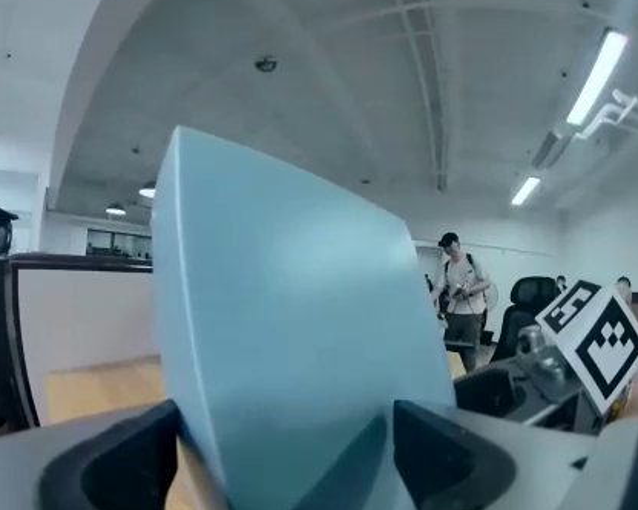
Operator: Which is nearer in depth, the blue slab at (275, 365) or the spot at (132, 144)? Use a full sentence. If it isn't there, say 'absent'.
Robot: Of the blue slab at (275, 365) and the spot at (132, 144), the lower depth value goes to the blue slab at (275, 365).
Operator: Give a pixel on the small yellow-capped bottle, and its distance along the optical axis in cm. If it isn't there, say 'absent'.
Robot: absent
